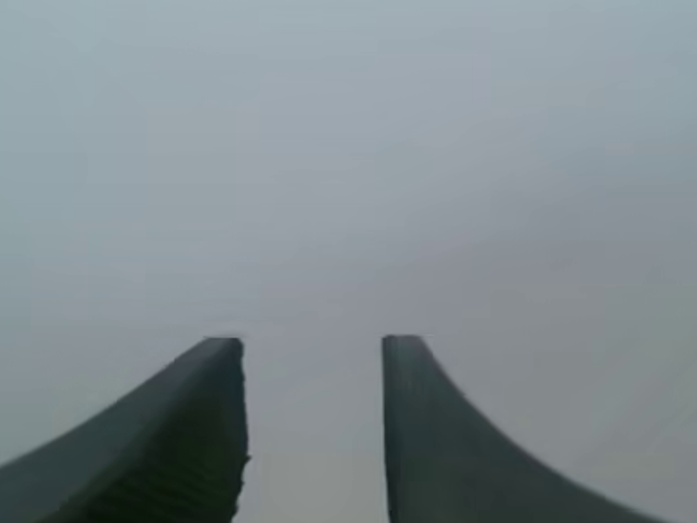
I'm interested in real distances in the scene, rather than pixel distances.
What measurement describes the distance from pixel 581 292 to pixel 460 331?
0.084 meters

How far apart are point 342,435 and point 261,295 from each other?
0.360 ft

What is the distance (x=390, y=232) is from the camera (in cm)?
43.7

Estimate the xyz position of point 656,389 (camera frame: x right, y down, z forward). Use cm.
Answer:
(21.5, 8.9, 48.5)

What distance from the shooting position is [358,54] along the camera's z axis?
0.408 metres

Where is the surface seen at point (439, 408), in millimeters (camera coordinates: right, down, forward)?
(12, 19, 94)

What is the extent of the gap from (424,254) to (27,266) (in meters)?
0.239

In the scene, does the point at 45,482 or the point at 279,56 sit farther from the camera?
the point at 279,56

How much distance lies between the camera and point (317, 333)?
1.478 feet

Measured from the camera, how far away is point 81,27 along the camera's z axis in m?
0.401

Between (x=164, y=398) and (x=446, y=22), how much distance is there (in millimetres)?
357

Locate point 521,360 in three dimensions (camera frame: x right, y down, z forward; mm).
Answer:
(116, 65, 468)

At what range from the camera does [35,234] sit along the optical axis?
0.422 metres

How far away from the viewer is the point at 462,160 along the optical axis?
428 millimetres

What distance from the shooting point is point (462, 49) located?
411 millimetres

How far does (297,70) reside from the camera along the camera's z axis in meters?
0.408

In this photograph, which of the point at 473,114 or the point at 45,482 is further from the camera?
the point at 473,114

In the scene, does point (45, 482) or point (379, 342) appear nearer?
point (45, 482)

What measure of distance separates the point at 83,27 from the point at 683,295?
419 mm

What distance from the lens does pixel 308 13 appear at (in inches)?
15.84

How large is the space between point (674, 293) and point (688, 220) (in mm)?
51
